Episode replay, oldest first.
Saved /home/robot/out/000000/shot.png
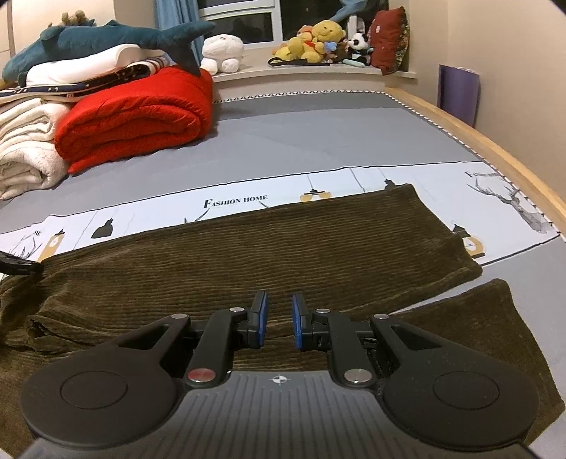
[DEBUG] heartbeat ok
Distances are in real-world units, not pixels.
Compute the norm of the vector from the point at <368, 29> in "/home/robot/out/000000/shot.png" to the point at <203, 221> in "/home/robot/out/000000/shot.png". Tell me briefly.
Around 163.7 cm, point to point.
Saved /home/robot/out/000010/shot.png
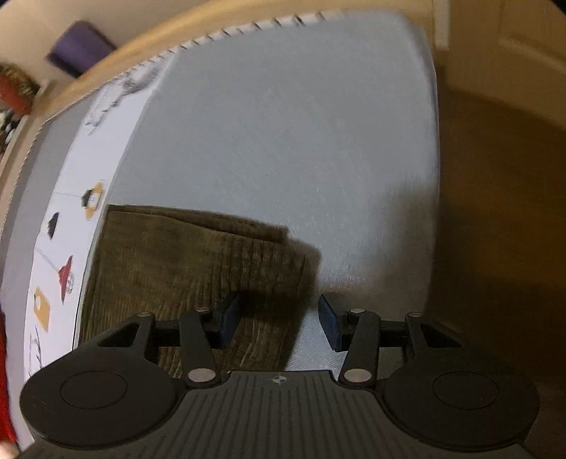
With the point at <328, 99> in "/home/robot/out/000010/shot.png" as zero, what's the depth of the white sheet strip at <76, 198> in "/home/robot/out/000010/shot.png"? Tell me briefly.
Looks like 14.2 cm.
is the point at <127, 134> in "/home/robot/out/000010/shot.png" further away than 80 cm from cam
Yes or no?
No.
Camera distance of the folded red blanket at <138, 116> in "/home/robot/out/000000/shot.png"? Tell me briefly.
I'd estimate 65.1 cm.
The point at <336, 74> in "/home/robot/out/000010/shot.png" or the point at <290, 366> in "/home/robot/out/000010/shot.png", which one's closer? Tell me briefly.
It's the point at <290, 366> in "/home/robot/out/000010/shot.png".
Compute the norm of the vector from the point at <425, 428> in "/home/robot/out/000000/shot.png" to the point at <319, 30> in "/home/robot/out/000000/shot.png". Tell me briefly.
Around 155.1 cm, point to point.
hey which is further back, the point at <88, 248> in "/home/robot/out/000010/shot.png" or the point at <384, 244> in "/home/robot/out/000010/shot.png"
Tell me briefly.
That's the point at <88, 248> in "/home/robot/out/000010/shot.png".
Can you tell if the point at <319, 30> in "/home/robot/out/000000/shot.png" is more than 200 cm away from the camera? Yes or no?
No.
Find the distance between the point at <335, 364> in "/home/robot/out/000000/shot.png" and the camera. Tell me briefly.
6.2 cm.
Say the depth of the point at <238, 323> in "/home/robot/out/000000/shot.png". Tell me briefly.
Roughly 9.5 cm from the viewpoint.
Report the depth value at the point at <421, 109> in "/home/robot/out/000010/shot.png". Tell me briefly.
The depth is 18.9 cm.
